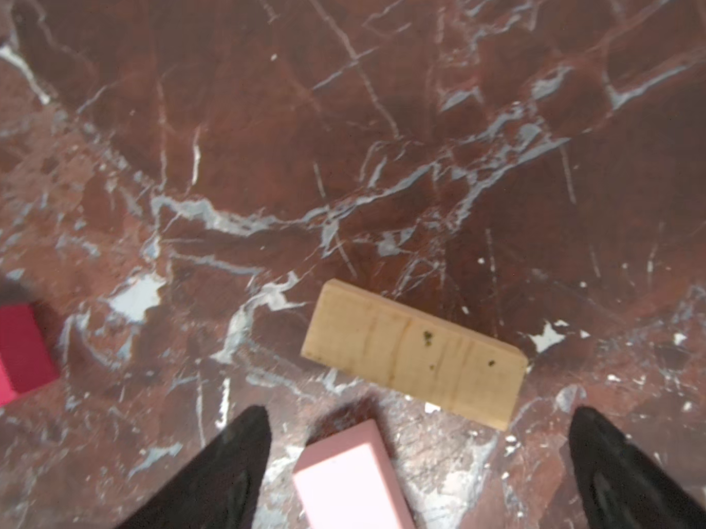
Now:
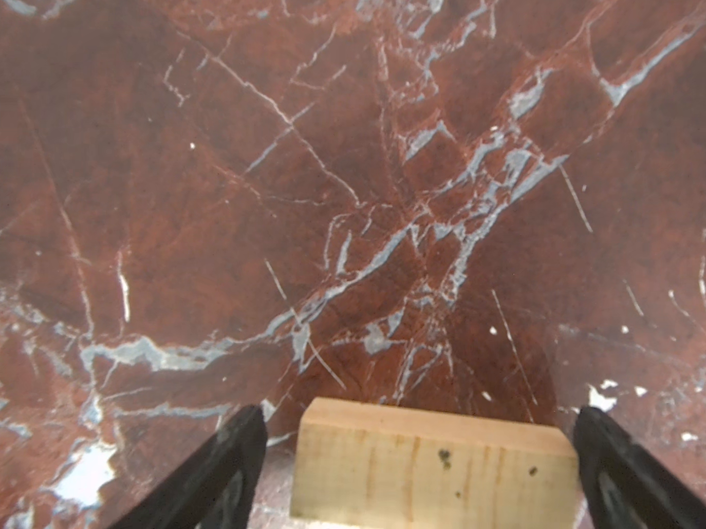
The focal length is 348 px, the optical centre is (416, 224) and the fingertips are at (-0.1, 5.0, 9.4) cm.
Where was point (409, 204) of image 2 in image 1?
[437, 146]
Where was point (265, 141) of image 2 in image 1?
[333, 68]
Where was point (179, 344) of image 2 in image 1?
[232, 212]
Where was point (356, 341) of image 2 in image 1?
[372, 243]
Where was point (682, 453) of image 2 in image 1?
[605, 389]
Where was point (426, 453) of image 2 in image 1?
[414, 331]
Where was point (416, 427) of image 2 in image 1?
[409, 312]
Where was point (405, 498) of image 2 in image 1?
[391, 361]
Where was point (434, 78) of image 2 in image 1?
[478, 51]
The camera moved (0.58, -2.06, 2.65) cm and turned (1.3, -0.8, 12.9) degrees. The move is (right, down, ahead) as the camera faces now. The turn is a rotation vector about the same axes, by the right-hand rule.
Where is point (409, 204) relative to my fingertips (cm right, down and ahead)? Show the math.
Match in image 1: (437, 146)
Lens distortion: small, but non-square pixels can throw off triangulation
Estimated depth ≈ 10.9 cm
Right of the camera = (x - centre x) * depth / focal length = (409 - 416) * 10.9 / 348 = -0.2 cm
Down from the camera = (y - centre y) * depth / focal length = (204 - 224) * 10.9 / 348 = -0.6 cm
Offset = (right, down, depth) - fingertips = (-0.2, -0.6, 10.9) - (-0.1, 5.0, 9.4) = (-0.1, -5.6, 1.5) cm
If I closed now, would that point be between the fingertips? no
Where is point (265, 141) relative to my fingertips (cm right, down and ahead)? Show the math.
Match in image 1: (333, 68)
Lens distortion: small
Corrected for the turn = (333, 68) rotated by (-1.3, 0.8, -12.9) degrees = (307, 99)
Parallax in x = 307 - 265 = 42 px
Pixels from centre = 307 - 416 = -109 px
Depth = (focal length * move right - pixels from centre * move ahead) / parallax = (348 * 0.58 - (-109) * 2.65) / 42 = (201.84 - (-288.85)) / 42 = 490.69 / 42 = 11.7 cm
Right of the camera ≈ -5.1 cm
Down from the camera ≈ -2.6 cm
Offset = (right, down, depth) - fingertips = (-5.1, -2.6, 11.7) - (-0.1, 5.0, 9.4) = (-5.0, -7.6, 2.3) cm
If I closed now, would that point be between the fingertips? no
